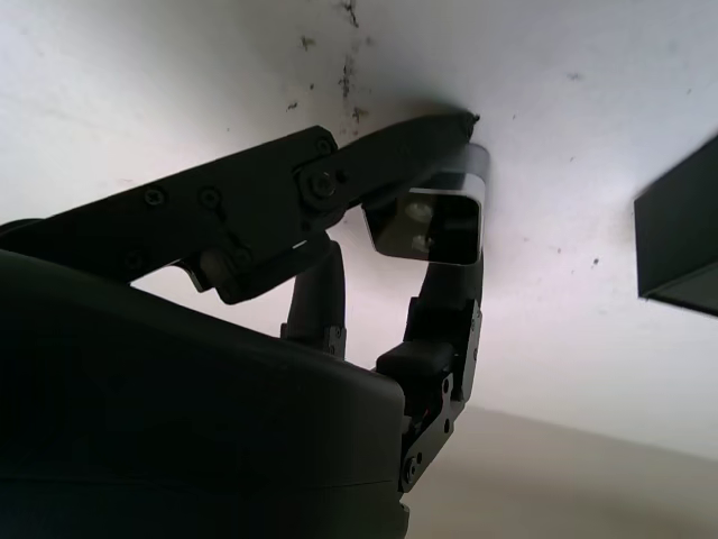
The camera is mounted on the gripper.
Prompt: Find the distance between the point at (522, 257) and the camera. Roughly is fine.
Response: I'd say 20cm.

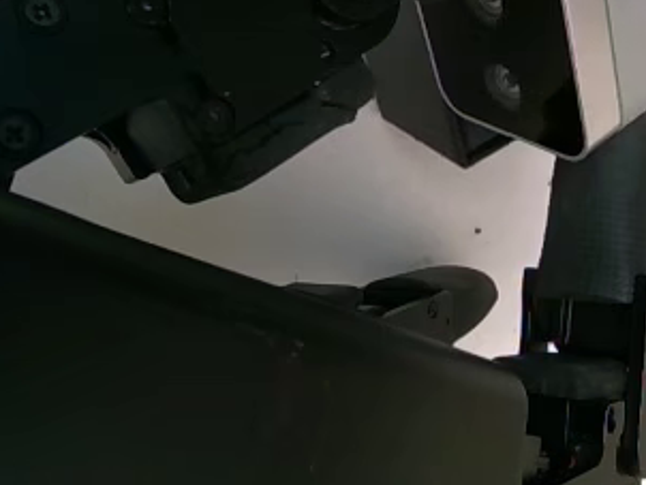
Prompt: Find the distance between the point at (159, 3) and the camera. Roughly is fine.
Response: I'd say 7cm.

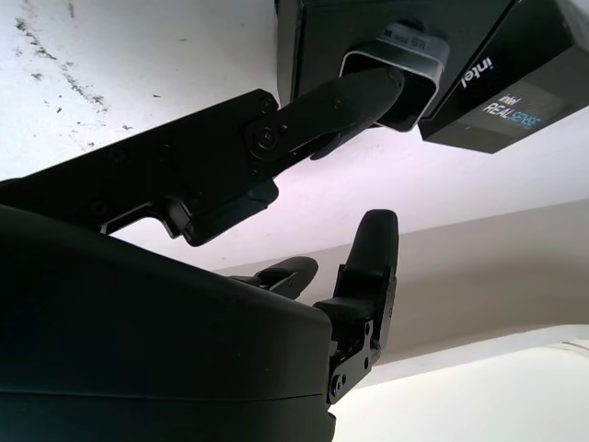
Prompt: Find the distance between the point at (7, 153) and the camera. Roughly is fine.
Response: I'd say 23cm.

